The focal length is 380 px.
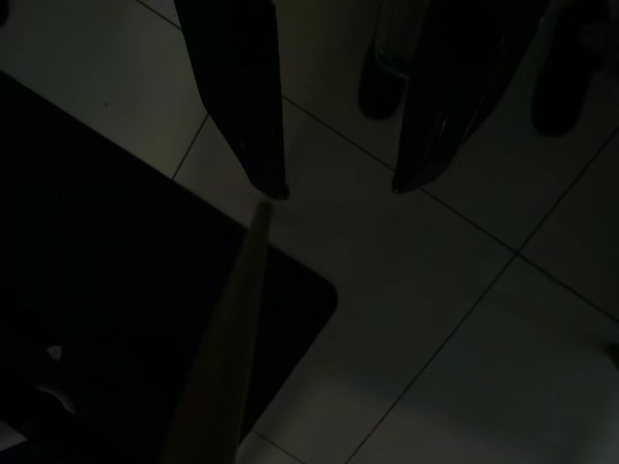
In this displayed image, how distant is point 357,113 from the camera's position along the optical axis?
66.5 centimetres

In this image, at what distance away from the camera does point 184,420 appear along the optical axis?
0.256 metres

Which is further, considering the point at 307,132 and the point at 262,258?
the point at 307,132

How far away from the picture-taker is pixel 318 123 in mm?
676

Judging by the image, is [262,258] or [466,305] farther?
[466,305]

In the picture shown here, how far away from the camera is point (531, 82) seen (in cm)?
62.3

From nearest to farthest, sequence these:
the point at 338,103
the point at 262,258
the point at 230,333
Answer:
the point at 230,333
the point at 262,258
the point at 338,103

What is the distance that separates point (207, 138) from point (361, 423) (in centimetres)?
64.8

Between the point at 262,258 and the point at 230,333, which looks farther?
the point at 262,258

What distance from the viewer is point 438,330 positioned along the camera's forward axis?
732mm

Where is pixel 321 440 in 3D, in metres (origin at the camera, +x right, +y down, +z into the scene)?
(0.029, 0.431, 0.807)

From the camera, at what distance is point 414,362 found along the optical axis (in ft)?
2.469

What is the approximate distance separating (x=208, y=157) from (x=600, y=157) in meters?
0.681

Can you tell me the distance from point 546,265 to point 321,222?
1.358ft

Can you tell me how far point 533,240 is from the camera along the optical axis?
2.220 ft

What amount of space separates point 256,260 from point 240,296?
3.80 inches

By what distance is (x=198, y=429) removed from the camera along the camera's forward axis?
247 millimetres

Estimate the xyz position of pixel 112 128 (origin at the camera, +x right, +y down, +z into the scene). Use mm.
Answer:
(-371, -207, 726)

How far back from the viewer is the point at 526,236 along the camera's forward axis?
2.220ft

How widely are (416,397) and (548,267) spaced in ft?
1.167

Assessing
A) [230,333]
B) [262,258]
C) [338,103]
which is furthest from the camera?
[338,103]

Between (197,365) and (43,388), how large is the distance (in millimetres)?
757

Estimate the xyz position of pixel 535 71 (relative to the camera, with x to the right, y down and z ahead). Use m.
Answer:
(0.372, -0.271, 0.619)
